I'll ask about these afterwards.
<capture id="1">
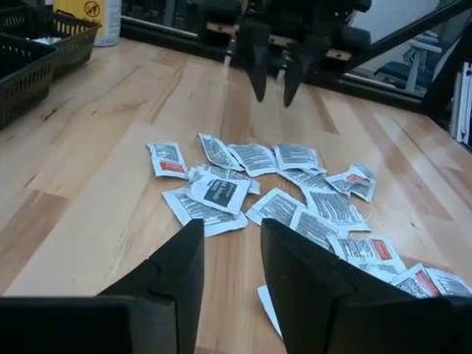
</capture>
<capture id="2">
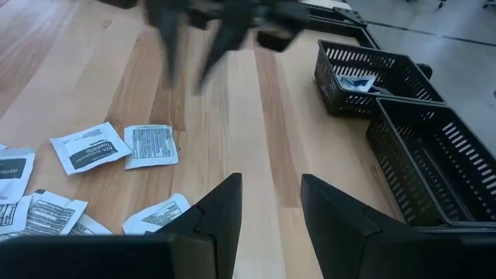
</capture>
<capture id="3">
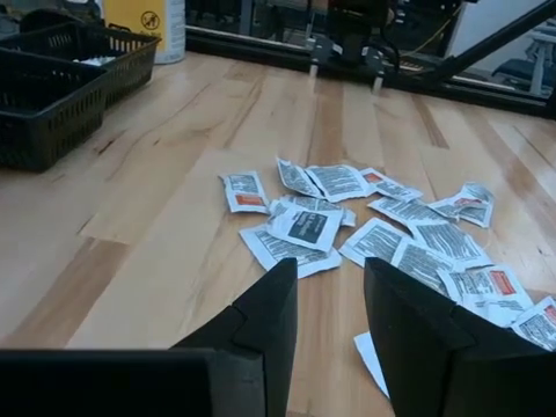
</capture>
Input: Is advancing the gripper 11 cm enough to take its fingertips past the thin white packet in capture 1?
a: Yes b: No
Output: b
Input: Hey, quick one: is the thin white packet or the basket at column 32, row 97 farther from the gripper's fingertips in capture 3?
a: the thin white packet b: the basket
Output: b
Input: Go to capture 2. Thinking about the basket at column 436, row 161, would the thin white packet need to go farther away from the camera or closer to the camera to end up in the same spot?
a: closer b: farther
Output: b
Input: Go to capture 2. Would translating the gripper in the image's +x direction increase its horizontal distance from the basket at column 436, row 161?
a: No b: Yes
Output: a
